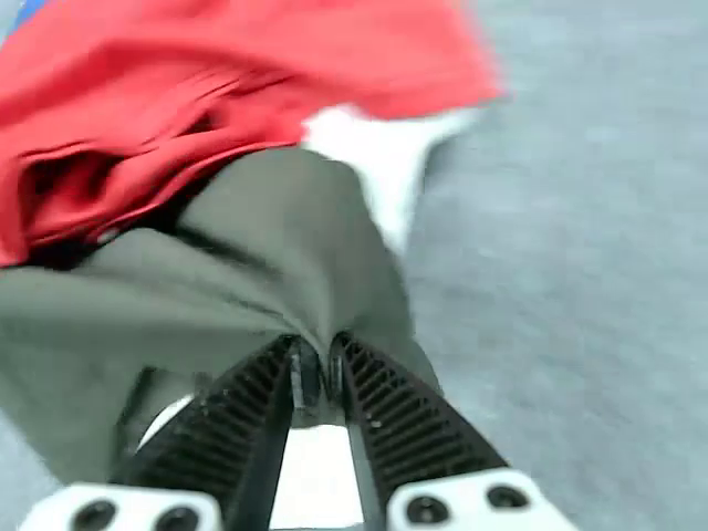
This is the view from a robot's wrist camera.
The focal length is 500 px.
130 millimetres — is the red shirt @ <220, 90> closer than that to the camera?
No.
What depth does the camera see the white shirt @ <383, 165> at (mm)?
About 251 millimetres.
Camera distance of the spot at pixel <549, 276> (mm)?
About 290 millimetres.
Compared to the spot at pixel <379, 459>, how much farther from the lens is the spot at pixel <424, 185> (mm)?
About 202 millimetres.
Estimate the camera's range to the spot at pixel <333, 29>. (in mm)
About 254 millimetres.
